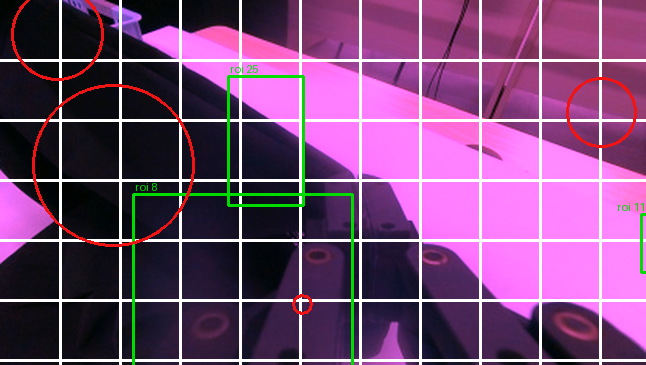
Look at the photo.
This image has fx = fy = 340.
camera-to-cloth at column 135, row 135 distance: 6.8 in.
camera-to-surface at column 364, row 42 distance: 60.1 in.
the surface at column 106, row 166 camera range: 7.3 in.
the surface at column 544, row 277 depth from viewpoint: 9.7 in.
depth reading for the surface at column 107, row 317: 8.0 in.
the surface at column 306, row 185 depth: 5.5 in.
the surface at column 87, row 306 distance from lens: 8.2 in.
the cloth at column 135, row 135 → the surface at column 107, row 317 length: 4.6 in.
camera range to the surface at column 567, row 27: 43.9 in.
